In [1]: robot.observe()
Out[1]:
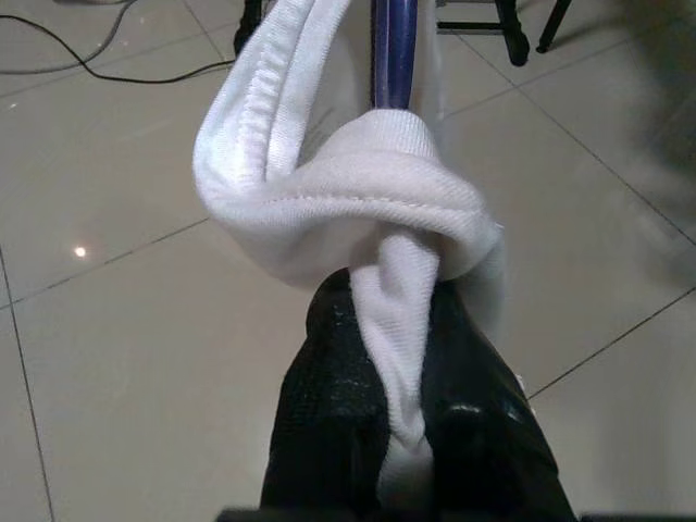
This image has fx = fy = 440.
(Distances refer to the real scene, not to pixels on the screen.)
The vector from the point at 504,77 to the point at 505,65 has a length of 47 millimetres.
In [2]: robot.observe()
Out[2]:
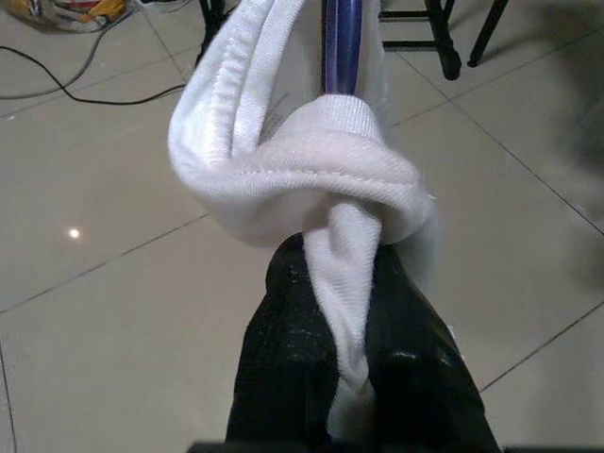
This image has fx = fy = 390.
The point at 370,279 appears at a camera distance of 64 millimetres.
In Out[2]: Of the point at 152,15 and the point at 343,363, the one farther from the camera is the point at 152,15.
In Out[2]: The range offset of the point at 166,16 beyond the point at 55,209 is 368 millimetres.
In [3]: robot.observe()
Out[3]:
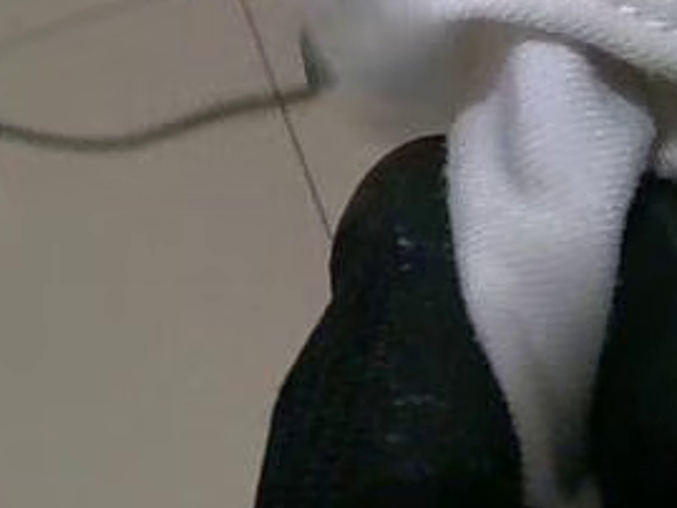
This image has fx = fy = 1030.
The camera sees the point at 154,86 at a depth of 881 millimetres.
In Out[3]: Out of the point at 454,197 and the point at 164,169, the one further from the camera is the point at 164,169.
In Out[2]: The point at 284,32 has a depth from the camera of 99 millimetres.
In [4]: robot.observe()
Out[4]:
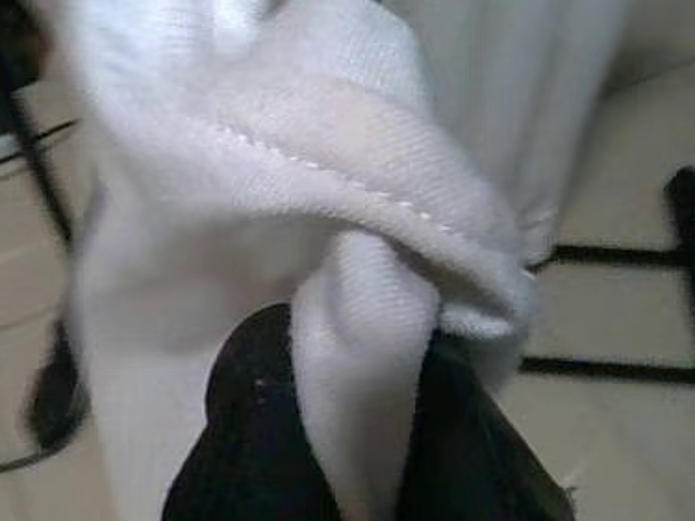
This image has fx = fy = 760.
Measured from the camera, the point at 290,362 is 64 millimetres away.
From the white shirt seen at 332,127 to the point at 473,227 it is 15 millimetres.
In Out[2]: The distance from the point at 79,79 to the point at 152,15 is 341 millimetres.
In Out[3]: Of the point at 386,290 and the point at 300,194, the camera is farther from the point at 300,194.
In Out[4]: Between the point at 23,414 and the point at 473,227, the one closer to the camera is the point at 473,227.
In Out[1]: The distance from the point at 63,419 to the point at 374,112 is 779 millimetres.
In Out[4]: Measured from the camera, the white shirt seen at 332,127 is 65 millimetres away.
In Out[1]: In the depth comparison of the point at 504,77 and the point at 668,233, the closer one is the point at 668,233.
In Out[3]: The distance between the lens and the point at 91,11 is 929 millimetres.
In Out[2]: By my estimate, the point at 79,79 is 1071 millimetres from the camera.
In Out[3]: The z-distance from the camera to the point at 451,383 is 61 millimetres.
